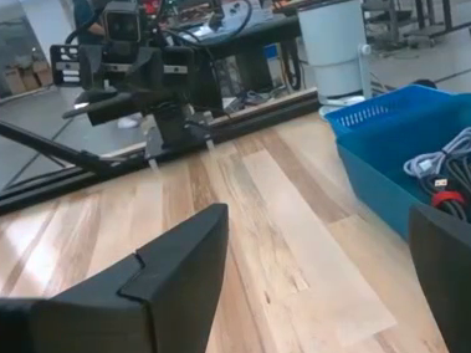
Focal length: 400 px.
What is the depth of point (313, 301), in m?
0.332
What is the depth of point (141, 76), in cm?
54.1
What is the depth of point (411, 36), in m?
4.795
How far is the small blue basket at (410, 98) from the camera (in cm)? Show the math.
Actual span: about 16.1 cm
Opposite edges: (332, 126), (438, 89)
Apparent span = sqrt((438 - 332)^2 + (126 - 89)^2) = 112 px
Depth = focal length * actual span / apparent span = 400 * 16.1 / 112 = 57.5 cm
